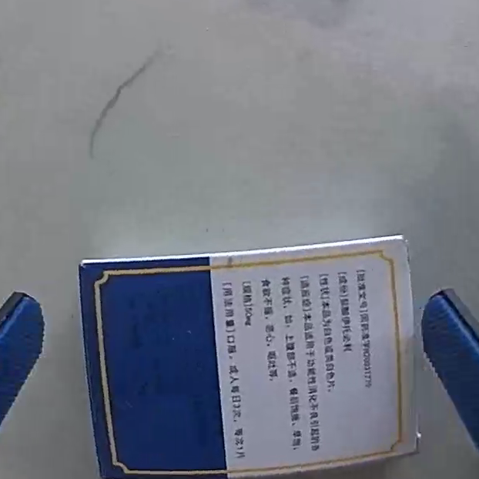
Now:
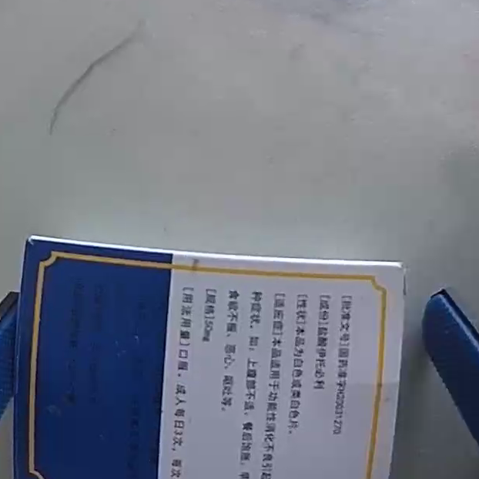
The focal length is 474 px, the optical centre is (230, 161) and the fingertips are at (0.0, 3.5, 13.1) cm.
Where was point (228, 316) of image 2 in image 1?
[264, 301]
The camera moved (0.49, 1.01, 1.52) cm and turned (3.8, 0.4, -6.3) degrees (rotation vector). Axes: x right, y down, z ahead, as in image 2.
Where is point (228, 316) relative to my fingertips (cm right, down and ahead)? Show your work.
In image 1: (264, 301)
Lens distortion: small
With the camera's turn undone = (264, 301) rotated by (-3.8, -0.4, 6.3) degrees = (244, 339)
Shift in y = 339 - 316 = 23 px
Pixels from centre = 339 - 161 = 178 px
Depth = (focal length * move down - pixels from centre * move ahead) / shift = (474 * 1.01 - 178 * 1.52) / 23 = (478.74 - 270.56) / 23 = 208.18 / 23 = 9.1 cm
Right of the camera = (x - centre x) * depth / focal length = (228 - 230) * 9.1 / 474 = 0.0 cm
Down from the camera = (y - centre y) * depth / focal length = (316 - 161) * 9.1 / 474 = 3.0 cm
From the fingertips = (right, down, depth) - fingertips = (0.0, 3.0, 9.1) - (0.0, 3.5, 13.1) = (0.0, -0.5, -4.0) cm
Between the fingers? maybe
